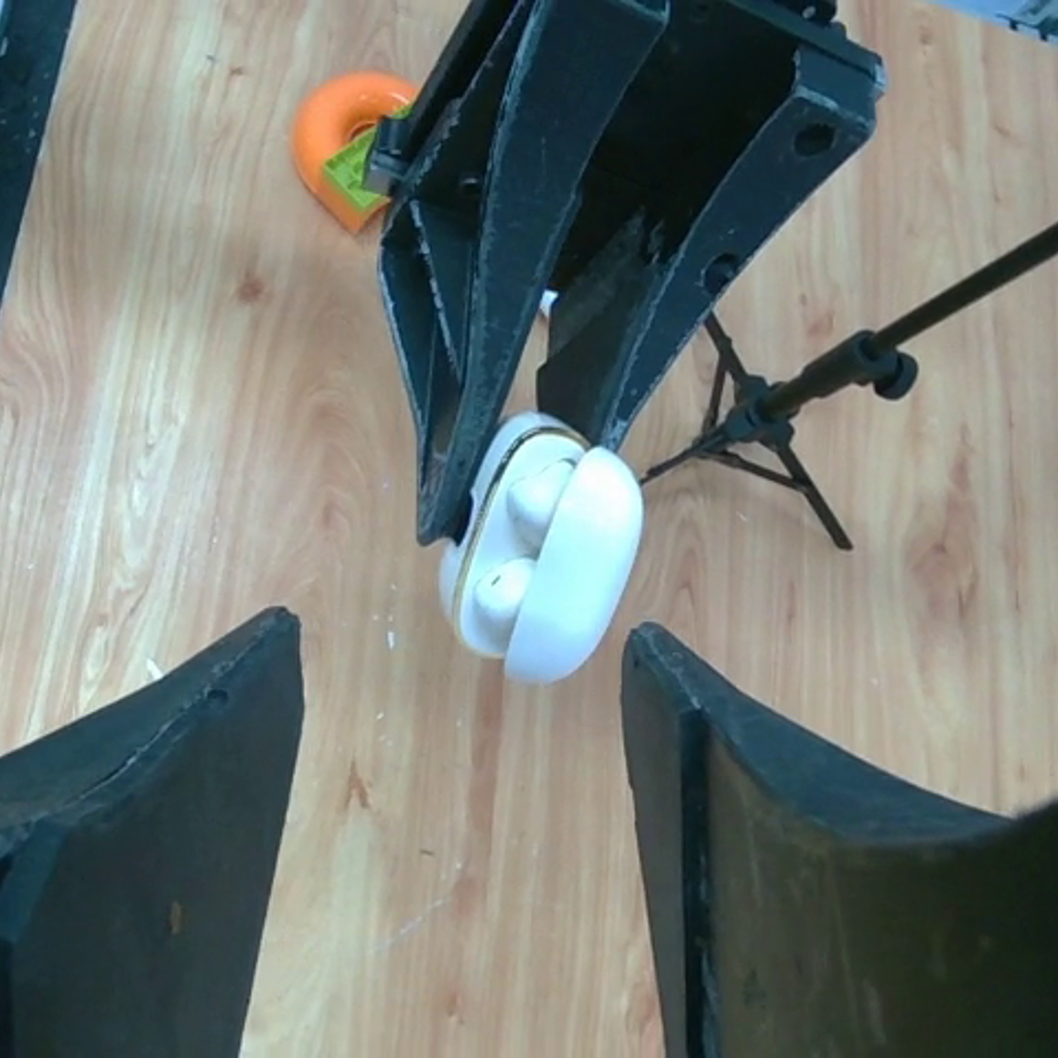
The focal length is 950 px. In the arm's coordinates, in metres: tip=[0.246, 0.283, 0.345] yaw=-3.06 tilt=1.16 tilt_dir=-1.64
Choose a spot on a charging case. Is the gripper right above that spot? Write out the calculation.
Charging case: at (543, 556)
Spot straight below the gripper: (263, 725)
Error right in the picture ≈ 0.027 m
Error up in the picture ≈ 0.022 m
Picture right, in the arm's axes = (cos(yaw), sin(yaw)) = (cos(-3.06), sin(-3.06)) = (-0.997, -0.082)
Picture up, in the arm's axes = (-sin(yaw), cos(yaw)) = (0.082, -0.997)
Move = error right × picture right + error up × picture up = 0.027 × (-0.997, -0.082) + 0.022 × (0.082, -0.997) = (-0.025, -0.024) m
Target = tip + move = (0.246, 0.283) + (-0.025, -0.024) = (0.221, 0.259) m
Distance to move = √((-0.025)² + (-0.024)²) = 0.035 m
Lined up (within 0.02 m)? 0.035 ≥ 0.02, so no
